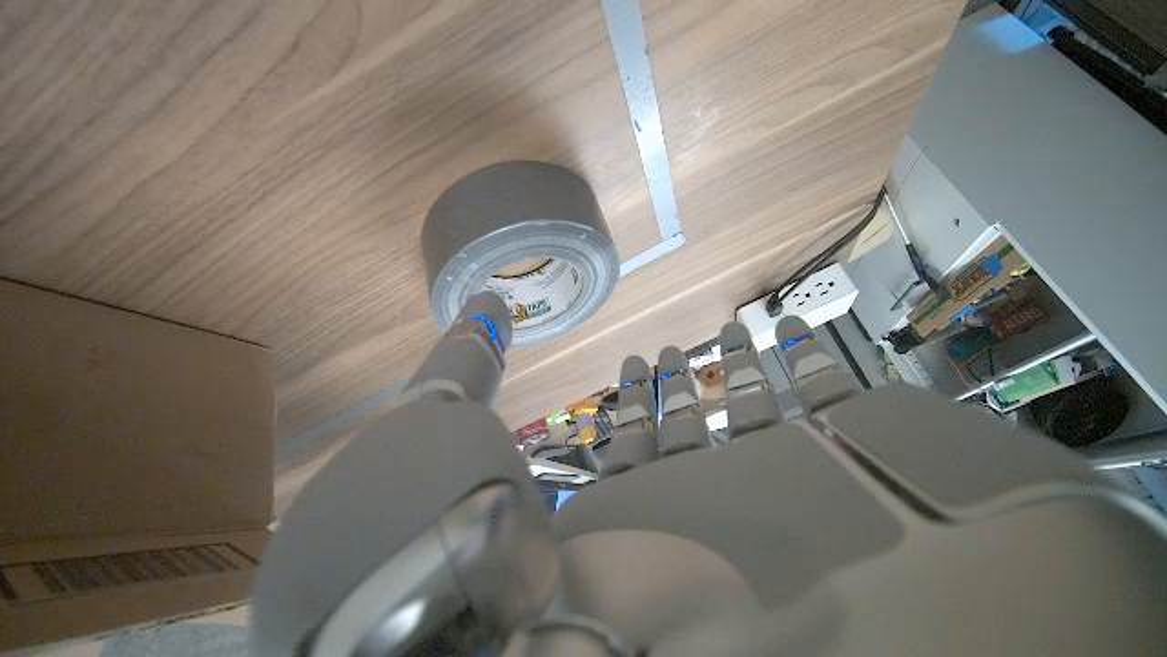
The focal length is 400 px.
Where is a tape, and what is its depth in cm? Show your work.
Position in the image: (520, 250)
Opposite edges: (425, 266), (611, 240)
Span in pixels = √((611 − 425)² + (266 − 240)²) = 188 px
Actual span ≈ 12.2 cm
Distance = focal length × actual span ÷ span in pixels = 400 × 12.2 ÷ 188 = 26.0 cm
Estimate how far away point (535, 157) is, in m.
0.263
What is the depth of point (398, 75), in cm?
20.0
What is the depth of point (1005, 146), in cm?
122.5
